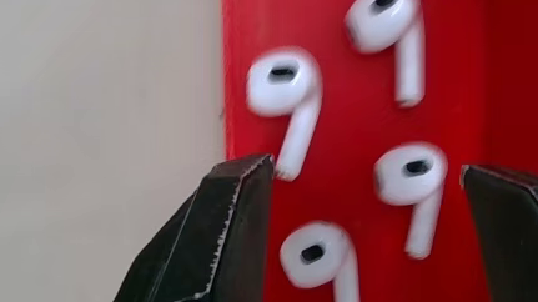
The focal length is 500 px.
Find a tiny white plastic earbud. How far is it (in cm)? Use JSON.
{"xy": [383, 19], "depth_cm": 12.7}
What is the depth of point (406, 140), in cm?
13.9
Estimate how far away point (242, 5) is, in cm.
12.9
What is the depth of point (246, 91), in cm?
13.0
